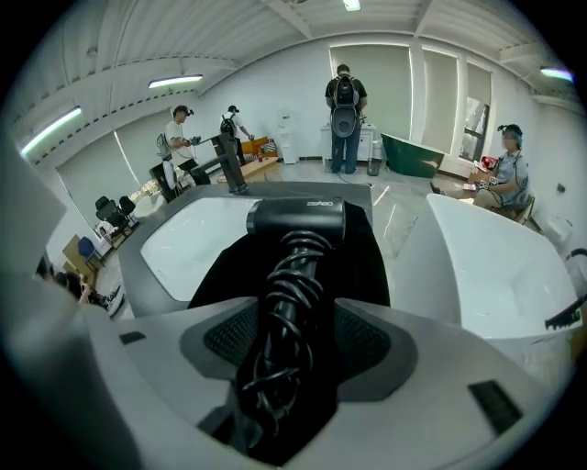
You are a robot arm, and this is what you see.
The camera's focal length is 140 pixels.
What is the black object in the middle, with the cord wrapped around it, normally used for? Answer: It is normally used to dry hair by blowing warm air.
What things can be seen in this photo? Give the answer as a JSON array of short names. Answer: ["hair dryer", "coiled black cord", "gripper", "people", "backpack", "white tub", "green tub", "chairs", "ceiling lights", "window blinds"]
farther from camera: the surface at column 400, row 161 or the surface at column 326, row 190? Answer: The surface at column 400, row 161.
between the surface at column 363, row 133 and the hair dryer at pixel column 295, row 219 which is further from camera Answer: The farther one is the surface at column 363, row 133.
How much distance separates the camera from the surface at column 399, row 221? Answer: Somewhere near 4.2 ft.
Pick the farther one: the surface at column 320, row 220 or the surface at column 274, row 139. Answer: The surface at column 274, row 139 is the more distant one.
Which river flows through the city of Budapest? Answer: The Danube
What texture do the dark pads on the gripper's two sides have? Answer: A fine dotted or bumpy texture
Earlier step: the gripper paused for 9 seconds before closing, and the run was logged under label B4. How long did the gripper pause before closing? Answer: The gripper paused for 9 seconds before closing.
